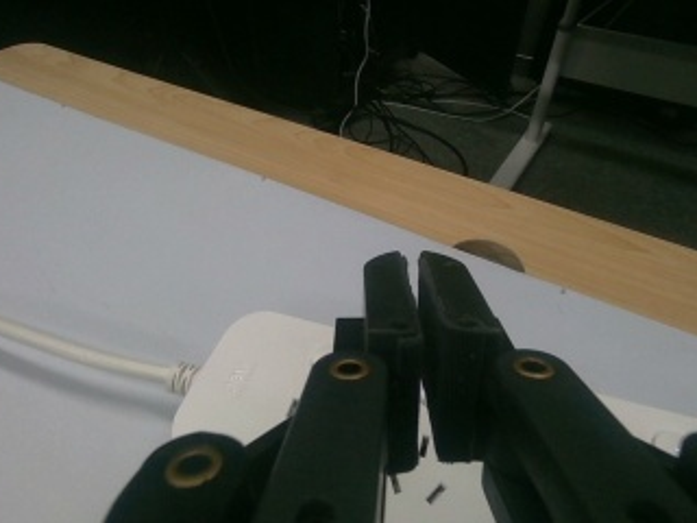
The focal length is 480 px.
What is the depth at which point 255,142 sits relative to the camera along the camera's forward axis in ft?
1.25

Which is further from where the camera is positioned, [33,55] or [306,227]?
[33,55]

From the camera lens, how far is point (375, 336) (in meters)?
0.07

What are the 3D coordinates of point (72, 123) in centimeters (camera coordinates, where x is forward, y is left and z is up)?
(35.7, 20.6, 10.4)

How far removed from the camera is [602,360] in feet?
0.73

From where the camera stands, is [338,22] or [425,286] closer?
[425,286]

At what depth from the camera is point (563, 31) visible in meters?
1.28

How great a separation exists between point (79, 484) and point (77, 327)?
7.8 cm

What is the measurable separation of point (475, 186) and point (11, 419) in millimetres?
303

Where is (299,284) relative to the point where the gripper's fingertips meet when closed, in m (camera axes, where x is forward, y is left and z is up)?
(0.138, 0.037, -0.006)

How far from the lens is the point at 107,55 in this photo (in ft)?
3.65

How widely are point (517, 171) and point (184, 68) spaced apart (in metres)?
1.01

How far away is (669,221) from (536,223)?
50.19 inches

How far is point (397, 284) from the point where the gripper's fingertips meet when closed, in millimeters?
24

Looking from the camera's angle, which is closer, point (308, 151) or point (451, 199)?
point (451, 199)

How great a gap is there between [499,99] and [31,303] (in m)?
1.82

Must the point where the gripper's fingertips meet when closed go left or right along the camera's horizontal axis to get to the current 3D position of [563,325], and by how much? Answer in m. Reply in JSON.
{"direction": "right", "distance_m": 0.097}

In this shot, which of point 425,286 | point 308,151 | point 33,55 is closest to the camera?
point 425,286

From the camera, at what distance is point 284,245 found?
27.1 cm

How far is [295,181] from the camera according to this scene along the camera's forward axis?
13.69 inches

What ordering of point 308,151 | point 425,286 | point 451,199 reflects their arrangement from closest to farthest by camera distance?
1. point 425,286
2. point 451,199
3. point 308,151

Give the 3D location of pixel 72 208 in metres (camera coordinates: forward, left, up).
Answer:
(0.290, 0.167, 0.032)

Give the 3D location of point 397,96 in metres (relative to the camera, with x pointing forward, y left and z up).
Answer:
(1.804, -0.189, 0.629)

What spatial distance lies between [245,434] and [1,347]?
14.1cm

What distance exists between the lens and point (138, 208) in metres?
0.29

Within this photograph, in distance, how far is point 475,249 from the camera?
0.986 ft

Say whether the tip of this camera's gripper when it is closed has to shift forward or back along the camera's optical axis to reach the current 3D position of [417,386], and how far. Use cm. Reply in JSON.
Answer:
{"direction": "back", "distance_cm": 3.7}
